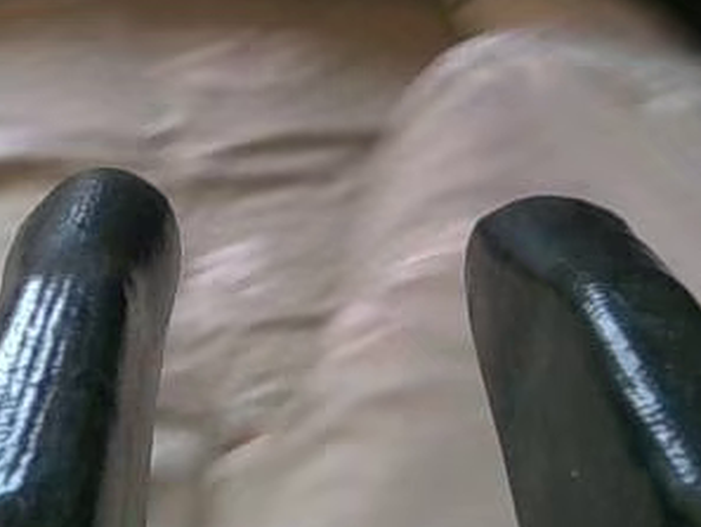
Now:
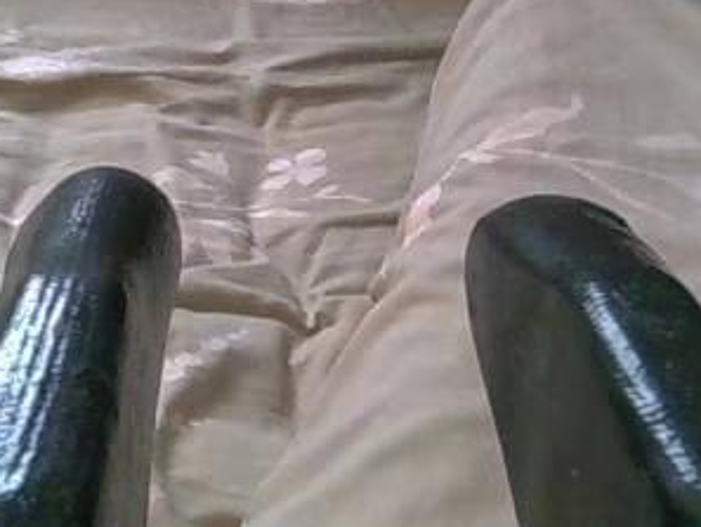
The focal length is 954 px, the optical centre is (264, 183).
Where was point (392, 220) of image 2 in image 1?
[325, 321]
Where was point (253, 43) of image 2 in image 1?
[186, 128]
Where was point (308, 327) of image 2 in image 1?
[225, 442]
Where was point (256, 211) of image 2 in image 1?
[180, 311]
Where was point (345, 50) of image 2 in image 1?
[282, 136]
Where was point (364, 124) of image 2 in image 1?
[297, 216]
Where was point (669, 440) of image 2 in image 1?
on the gripper
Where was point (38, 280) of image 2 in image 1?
on the gripper
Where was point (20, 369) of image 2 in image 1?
on the gripper
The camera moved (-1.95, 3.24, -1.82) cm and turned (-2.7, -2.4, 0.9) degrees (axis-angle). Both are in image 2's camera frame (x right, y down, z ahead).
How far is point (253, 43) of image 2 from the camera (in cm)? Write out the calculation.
Match in image 1: (186, 128)
Lens distortion: small
With the camera's turn undone = (186, 128) rotated by (2.7, 2.4, -0.9) degrees = (225, 84)
Parallax in y = 84 − 43 = 41 px
Pixels from centre = 84 − 183 = -99 px
Depth = (focal length × move down − pixels from centre × move ahead) ÷ parallax = (954 × 3.24 − (-99) × (-1.82)) ÷ 41 = (3090.96 − 180.18) ÷ 41 = 2910.78 ÷ 41 = 71.0 cm
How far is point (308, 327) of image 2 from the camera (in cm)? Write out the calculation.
Match in image 1: (225, 442)
Lens distortion: small
With the camera's turn undone = (225, 442) rotated by (2.7, 2.4, -0.9) degrees = (269, 394)
Parallax in y = 394 − 327 = 67 px
Pixels from centre = 394 − 183 = 211 px
Depth = (focal length × move down − pixels from centre × move ahead) ÷ parallax = (954 × 3.24 − 211 × (-1.82)) ÷ 67 = (3090.96 − (-384.02)) ÷ 67 = 3474.98 ÷ 67 = 51.9 cm
